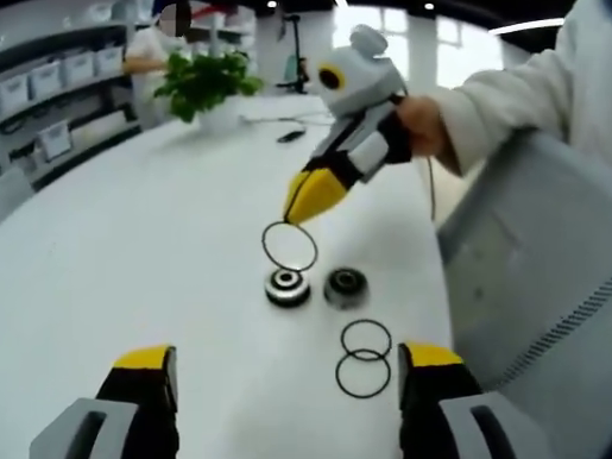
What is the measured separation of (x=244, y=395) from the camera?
15.6 cm

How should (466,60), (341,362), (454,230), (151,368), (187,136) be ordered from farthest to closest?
(466,60) → (187,136) → (454,230) → (341,362) → (151,368)

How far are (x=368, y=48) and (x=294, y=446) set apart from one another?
317 mm

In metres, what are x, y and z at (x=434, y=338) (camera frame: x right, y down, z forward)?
(0.119, 0.098, 0.194)

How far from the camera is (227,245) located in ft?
0.986

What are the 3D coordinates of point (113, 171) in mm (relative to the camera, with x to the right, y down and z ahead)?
(-556, -171, 566)

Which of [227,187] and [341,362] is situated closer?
[341,362]

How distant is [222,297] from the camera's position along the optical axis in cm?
23.4

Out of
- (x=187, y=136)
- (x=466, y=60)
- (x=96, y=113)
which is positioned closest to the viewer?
(x=187, y=136)

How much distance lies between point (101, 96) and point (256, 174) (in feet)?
8.845

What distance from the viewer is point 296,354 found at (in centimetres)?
18.8

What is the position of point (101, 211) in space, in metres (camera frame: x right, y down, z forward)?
(-0.401, -0.037, 0.379)

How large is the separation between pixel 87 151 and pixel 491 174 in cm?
277.8

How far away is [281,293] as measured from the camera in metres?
0.220

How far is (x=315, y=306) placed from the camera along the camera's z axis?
229mm

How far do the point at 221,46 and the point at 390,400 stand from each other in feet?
14.085

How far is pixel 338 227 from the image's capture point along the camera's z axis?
33.1 centimetres

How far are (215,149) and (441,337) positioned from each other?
2.133 ft

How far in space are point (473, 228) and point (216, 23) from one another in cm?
384.3

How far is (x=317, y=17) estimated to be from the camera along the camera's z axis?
383.1 cm

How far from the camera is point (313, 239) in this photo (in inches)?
12.23

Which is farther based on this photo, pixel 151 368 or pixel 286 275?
pixel 286 275

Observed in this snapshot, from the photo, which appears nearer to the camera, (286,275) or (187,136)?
(286,275)
